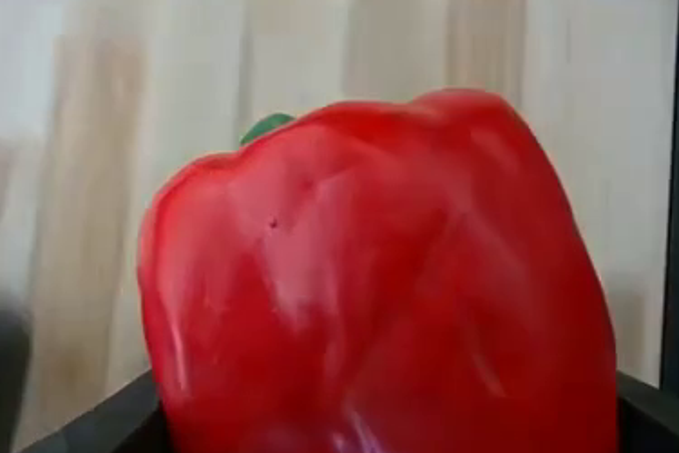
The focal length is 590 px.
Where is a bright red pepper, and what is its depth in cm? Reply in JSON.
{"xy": [382, 346], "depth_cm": 7.0}
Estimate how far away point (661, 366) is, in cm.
24.2
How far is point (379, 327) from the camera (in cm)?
7.0
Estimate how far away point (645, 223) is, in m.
0.246
